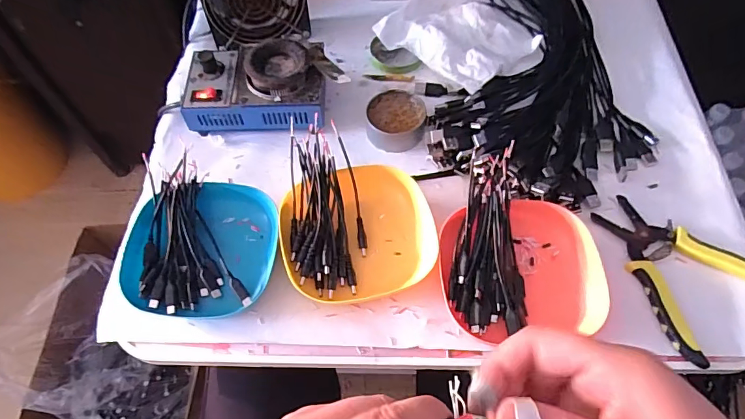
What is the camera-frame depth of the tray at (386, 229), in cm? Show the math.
Opposite edges: (279, 234), (438, 234)
Physical size across the line of sight ≈ 15.2 cm
Size in the image = 438 - 279 = 159 px
Focal length ≈ 460 px
Distance from the camera = focal length × physical size / size in the image = 460 × 15.2 / 159 = 44.0 cm
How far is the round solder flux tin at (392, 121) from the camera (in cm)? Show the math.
Opposite edges: (396, 89), (396, 152)
Physical size across the line of sight ≈ 6.9 cm
Size in the image = 152 - 89 = 63 px
Distance from the camera = focal length × physical size / size in the image = 460 × 6.9 / 63 = 50.4 cm
